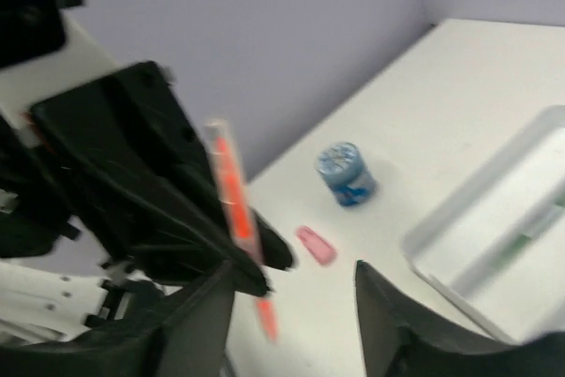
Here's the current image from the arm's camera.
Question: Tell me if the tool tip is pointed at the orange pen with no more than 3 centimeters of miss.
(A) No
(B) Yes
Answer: A

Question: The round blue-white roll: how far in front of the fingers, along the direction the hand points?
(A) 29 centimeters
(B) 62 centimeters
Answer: A

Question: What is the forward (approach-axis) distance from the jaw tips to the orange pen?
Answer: 2 centimeters

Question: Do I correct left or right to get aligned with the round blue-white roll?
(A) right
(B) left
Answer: A

